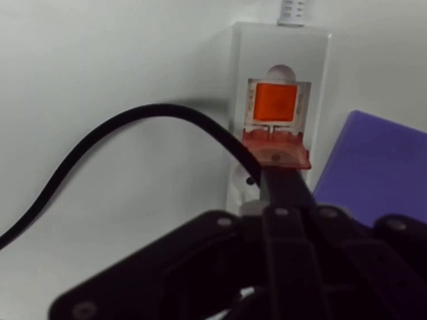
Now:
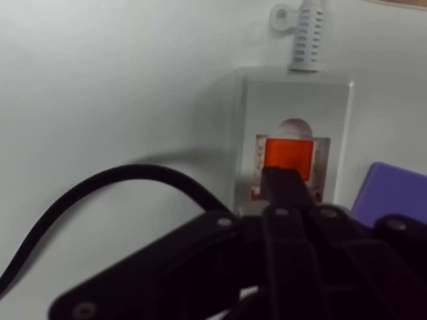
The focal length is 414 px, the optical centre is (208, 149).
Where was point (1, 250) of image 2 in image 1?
[25, 184]
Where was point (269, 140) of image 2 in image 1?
[259, 85]
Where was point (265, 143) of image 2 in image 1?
[255, 87]
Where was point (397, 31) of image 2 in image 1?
out of view
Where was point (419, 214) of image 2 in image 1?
[391, 158]
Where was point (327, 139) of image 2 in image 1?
[309, 84]
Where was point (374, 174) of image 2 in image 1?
[353, 121]
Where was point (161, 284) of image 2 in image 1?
on the gripper
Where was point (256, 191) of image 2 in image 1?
[247, 132]
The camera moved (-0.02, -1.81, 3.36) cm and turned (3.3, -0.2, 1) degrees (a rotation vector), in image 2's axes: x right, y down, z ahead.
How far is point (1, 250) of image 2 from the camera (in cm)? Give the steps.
In image 1: (25, 184)
Lens distortion: small
With the camera's turn undone = (25, 184) rotated by (-3.3, 0.2, -1) degrees = (26, 211)
Parallax in y = 211 - 250 = -39 px
Pixels from centre = 211 - 149 = 62 px
Depth = (focal length × move down - pixels from centre × move ahead) / parallax = (414 × (-1.81) - 62 × 3.36) / (-39) = (-749.34 - 208.32) / (-39) = -957.66 / (-39) = 24.6 cm
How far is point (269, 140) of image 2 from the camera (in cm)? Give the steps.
In image 1: (259, 85)
Lens distortion: small
With the camera's turn undone = (259, 85) rotated by (-3.3, 0.2, -1) degrees = (259, 108)
Parallax in y = 108 - 140 = -32 px
Pixels from centre = 108 - 149 = -41 px
Depth = (focal length × move down - pixels from centre × move ahead) / parallax = (414 × (-1.81) - (-41) × 3.36) / (-32) = (-749.34 - (-137.76)) / (-32) = -611.58 / (-32) = 19.1 cm
